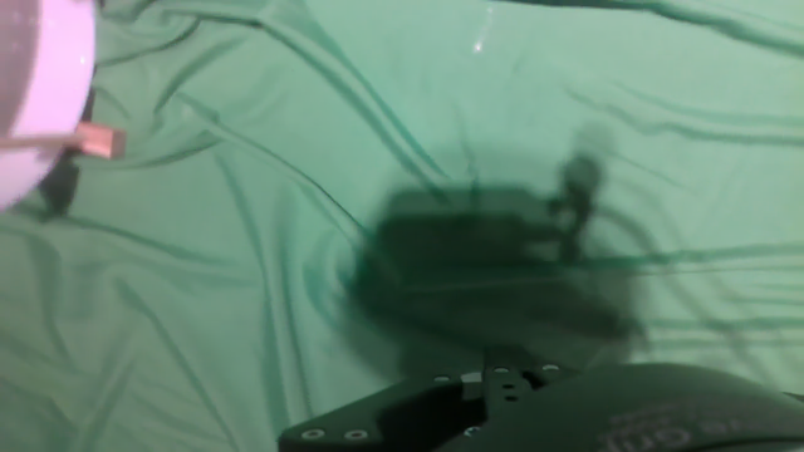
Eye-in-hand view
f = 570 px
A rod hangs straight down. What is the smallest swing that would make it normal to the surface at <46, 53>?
54 degrees
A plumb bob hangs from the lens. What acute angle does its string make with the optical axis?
13 degrees
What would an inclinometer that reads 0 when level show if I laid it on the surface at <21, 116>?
67 degrees
